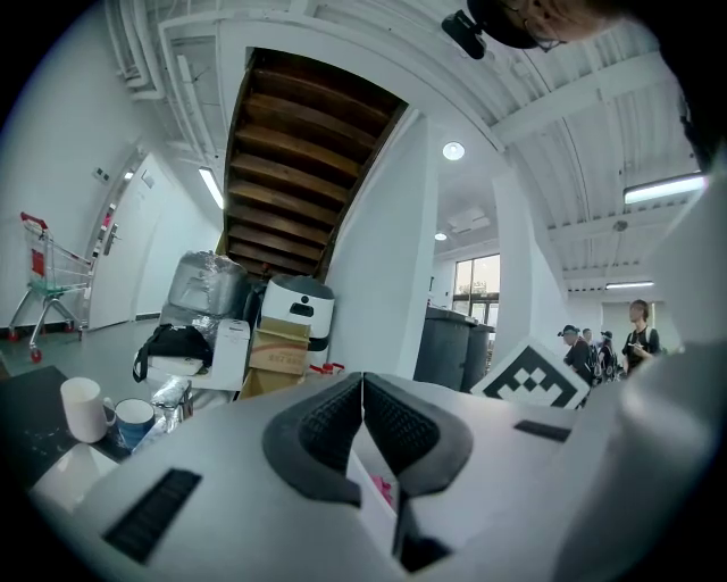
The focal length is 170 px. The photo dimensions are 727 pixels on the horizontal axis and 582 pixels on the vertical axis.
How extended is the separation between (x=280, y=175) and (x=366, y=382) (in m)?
1.782

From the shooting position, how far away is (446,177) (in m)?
4.146

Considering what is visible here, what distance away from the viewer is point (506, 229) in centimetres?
108.5

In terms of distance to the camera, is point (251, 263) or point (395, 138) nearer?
point (395, 138)

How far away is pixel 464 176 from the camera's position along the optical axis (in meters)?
3.926

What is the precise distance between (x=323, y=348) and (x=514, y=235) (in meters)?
1.679

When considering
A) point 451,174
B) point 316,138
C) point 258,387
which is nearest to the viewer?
point 258,387

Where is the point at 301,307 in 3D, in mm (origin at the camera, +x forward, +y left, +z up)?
(1129, 419, -121)

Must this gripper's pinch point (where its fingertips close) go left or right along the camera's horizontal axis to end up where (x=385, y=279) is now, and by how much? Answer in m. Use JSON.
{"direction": "right", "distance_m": 0.112}

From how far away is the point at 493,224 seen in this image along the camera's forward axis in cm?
504.0

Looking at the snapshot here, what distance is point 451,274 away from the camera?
667.6 centimetres

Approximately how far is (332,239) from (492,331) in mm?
1904

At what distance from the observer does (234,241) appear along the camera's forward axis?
72.01 inches

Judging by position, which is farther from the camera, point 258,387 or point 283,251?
point 283,251

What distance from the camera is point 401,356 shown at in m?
0.637

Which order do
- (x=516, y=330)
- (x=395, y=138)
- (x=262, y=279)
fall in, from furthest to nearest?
(x=262, y=279) → (x=395, y=138) → (x=516, y=330)

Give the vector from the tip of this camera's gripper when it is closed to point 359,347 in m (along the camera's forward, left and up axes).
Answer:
(0.839, 0.027, -0.276)

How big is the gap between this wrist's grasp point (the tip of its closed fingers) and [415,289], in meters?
0.609

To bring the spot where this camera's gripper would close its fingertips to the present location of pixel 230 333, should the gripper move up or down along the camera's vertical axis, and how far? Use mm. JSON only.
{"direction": "down", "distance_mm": 163}

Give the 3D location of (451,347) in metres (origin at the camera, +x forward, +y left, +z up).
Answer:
(0.937, -0.536, -0.348)

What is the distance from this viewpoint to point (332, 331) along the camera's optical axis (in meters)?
1.503

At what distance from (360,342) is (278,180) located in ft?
5.174

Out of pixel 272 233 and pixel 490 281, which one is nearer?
pixel 272 233

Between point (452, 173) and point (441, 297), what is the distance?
437.3 cm

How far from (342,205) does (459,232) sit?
5930 mm

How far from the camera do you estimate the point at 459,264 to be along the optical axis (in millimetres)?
6868

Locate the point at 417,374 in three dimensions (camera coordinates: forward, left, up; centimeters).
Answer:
(85.5, -29.8, -46.4)
